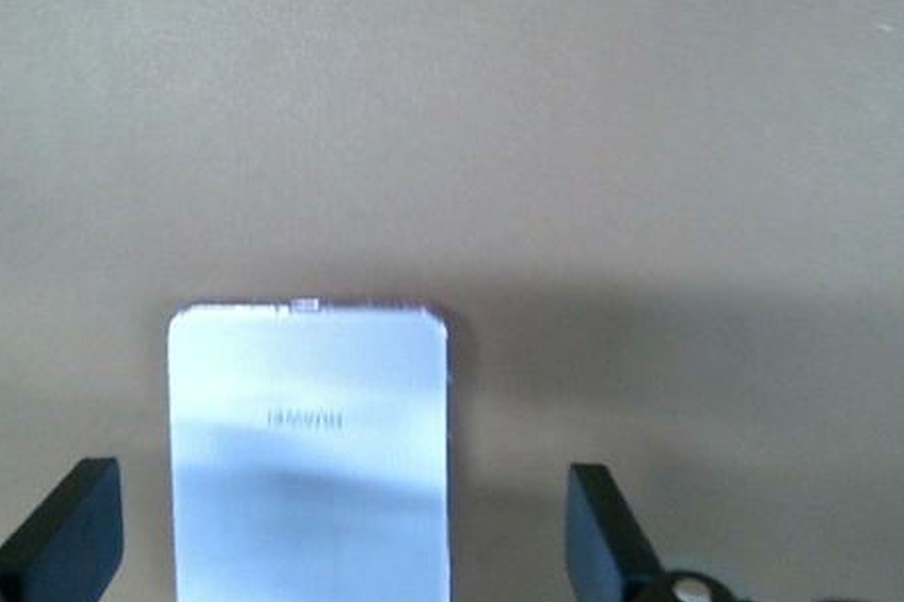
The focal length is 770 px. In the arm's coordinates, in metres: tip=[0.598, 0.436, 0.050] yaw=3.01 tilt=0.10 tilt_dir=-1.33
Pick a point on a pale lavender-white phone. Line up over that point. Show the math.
Pale lavender-white phone: at (310, 462)
Spot straight below the gripper: (363, 433)
Gap right in the picture ≈ -0.014 m
Gap up in the picture ≈ -0.007 m
Picture right, in the arm's axes = (cos(yaw), sin(yaw)) = (cos(3.01), sin(3.01)) = (-0.991, 0.131)
Picture up, in the arm's axes = (-sin(yaw), cos(yaw)) = (-0.131, -0.991)
Move = gap right × picture right + gap up × picture up = -0.014 × (-0.991, 0.131) + (-0.007) × (-0.131, -0.991) = (0.015, 0.005) m
New position = tip + move = (0.598, 0.436) + (0.015, 0.005) = (0.613, 0.441) m
Length of the move = √(0.015² + 0.005²) = 0.016 m
Lined up to begin with (within 0.02 m)? 0.016 < 0.02, so yes
